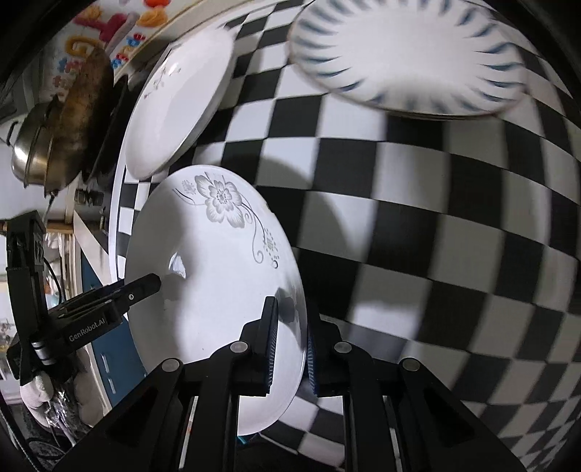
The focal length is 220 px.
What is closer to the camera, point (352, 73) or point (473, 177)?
point (473, 177)

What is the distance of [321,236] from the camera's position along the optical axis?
0.142m

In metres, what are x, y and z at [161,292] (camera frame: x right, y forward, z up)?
(-0.129, 0.197, -0.047)

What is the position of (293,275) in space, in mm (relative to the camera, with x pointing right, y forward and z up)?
(2, 103, -13)

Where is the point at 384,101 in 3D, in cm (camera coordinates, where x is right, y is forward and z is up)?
(5.9, 10.8, 8.9)

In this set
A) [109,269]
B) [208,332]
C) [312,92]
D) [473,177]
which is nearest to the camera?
[473,177]

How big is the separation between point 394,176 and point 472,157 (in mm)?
56

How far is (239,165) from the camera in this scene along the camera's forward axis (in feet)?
0.563

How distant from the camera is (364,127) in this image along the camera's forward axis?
0.126 m

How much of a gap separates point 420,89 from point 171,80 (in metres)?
0.333

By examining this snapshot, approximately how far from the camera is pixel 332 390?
0.064 m

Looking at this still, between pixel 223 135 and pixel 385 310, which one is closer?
pixel 385 310

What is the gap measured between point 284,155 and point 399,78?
4.18 inches

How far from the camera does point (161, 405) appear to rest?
0.148 ft

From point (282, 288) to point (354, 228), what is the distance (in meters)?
0.056

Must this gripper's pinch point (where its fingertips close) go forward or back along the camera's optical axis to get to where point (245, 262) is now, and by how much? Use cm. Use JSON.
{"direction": "forward", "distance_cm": 1.9}

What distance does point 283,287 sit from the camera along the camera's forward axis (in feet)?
0.407

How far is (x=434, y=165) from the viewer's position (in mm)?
107

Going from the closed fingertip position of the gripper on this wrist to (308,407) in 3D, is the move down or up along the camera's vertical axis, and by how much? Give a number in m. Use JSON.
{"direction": "down", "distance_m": 0.094}

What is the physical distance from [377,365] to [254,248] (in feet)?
0.330

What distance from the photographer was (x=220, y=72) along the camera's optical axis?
190 millimetres

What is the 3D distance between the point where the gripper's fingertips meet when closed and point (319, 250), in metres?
0.040

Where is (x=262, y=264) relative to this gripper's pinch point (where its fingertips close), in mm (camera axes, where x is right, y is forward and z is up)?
(-18, 10, 26)

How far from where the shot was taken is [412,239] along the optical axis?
116 mm

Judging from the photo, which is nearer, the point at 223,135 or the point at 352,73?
the point at 352,73

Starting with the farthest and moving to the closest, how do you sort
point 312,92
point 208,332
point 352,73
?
point 208,332, point 312,92, point 352,73

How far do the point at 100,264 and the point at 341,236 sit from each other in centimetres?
51.4
